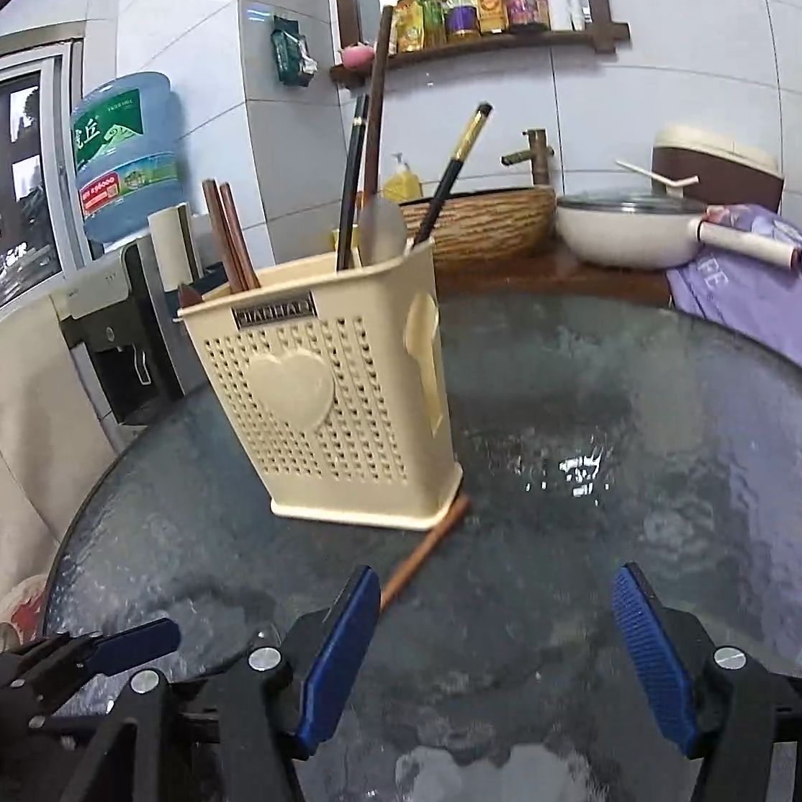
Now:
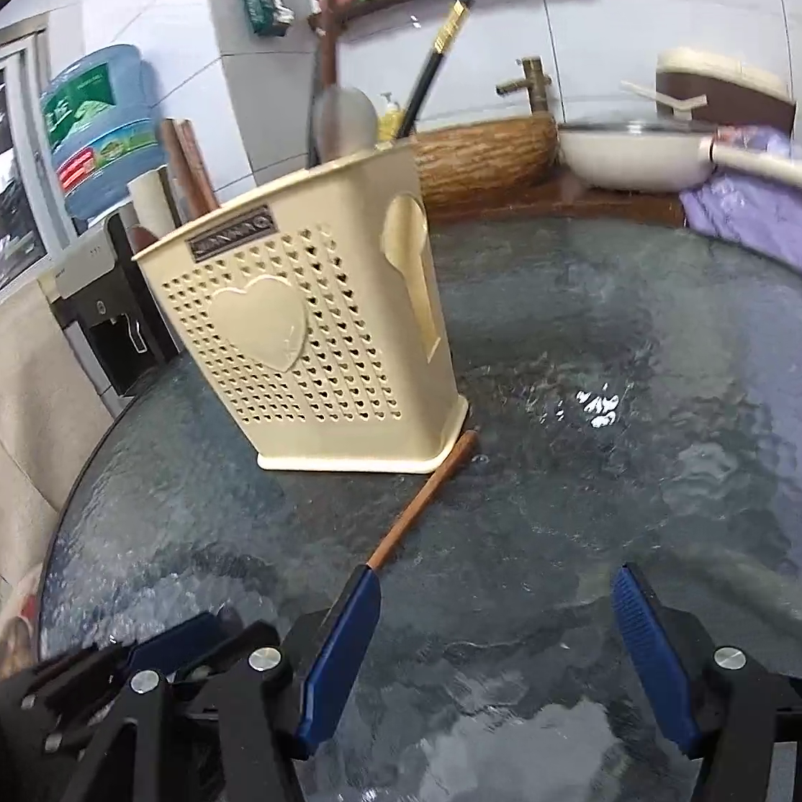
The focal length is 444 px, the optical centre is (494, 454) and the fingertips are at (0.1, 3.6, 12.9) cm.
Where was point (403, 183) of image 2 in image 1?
[423, 282]
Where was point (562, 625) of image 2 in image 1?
[537, 665]
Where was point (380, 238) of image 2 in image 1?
[403, 331]
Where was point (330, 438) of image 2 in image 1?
[341, 493]
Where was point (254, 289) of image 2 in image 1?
[290, 361]
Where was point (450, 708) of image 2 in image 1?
[434, 740]
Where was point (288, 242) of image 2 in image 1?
[325, 326]
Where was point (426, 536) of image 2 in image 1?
[422, 584]
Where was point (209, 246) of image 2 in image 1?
[253, 318]
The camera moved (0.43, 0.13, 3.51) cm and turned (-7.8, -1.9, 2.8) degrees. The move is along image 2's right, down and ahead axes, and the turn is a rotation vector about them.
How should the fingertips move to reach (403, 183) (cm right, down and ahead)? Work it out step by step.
In image 1: (423, 282)
Lens distortion: too large to triangulate
Depth ≈ 15.9 cm
Right of the camera ≈ -3.8 cm
Down from the camera ≈ -11.4 cm
From the fingertips = (right, down, depth) - fingertips = (-3.8, -11.4, 15.9) - (0.1, 3.6, 12.9) = (-3.9, -15.0, 3.0) cm
If I closed now, would that point be between the fingertips? no
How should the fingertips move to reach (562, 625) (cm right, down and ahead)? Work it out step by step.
In image 1: (537, 665)
Lens distortion: too large to triangulate
Depth ≈ 16.0 cm
Right of the camera ≈ 2.6 cm
Down from the camera ≈ 6.6 cm
From the fingertips = (right, down, depth) - fingertips = (2.6, 6.6, 16.0) - (0.1, 3.6, 12.9) = (2.5, 3.0, 3.1) cm
If I closed now, would that point be between the fingertips? no
